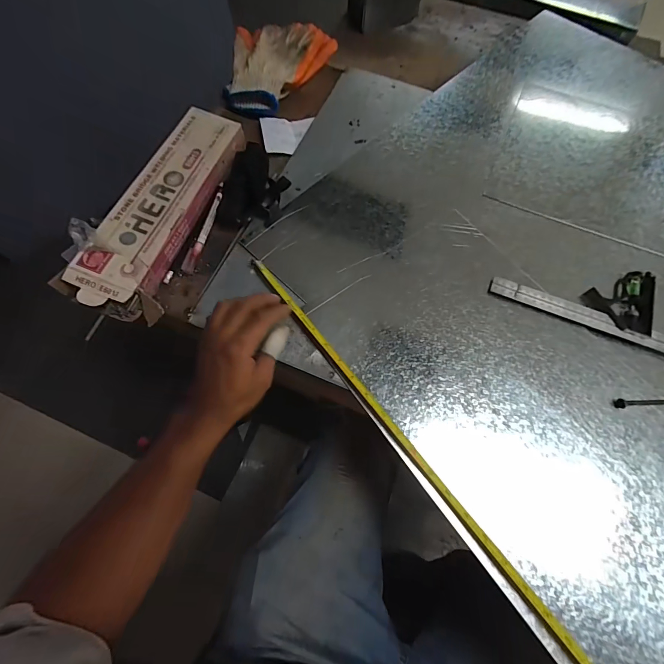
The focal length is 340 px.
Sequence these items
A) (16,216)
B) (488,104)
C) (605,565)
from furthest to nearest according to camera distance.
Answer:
(16,216) > (488,104) > (605,565)

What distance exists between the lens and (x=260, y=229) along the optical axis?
48.4 cm

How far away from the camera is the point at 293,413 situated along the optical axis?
39.23 inches

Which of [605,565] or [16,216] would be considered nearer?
[605,565]

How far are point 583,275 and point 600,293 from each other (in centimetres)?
3.1

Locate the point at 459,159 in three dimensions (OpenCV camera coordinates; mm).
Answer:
(201, -271, 529)

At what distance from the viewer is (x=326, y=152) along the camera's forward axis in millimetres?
536

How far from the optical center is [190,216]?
1.513ft

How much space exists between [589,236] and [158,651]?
4.207 ft

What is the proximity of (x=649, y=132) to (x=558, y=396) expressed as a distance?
509 mm

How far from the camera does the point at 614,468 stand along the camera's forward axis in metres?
0.36

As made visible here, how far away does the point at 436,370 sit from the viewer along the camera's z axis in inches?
15.81

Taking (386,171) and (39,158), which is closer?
(386,171)

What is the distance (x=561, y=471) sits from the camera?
0.36 meters

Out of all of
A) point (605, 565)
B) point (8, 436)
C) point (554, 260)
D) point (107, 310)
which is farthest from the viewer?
point (8, 436)

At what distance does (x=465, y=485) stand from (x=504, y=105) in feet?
2.03

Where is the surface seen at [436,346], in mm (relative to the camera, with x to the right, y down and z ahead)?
(128, 18, 413)

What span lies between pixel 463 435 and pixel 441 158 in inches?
16.51

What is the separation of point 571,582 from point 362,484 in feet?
0.83

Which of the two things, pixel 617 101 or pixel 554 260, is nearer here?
pixel 554 260

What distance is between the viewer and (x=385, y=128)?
0.56m

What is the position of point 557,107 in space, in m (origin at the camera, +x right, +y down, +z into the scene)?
(0.392, -0.390, 0.585)

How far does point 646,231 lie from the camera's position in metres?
0.48
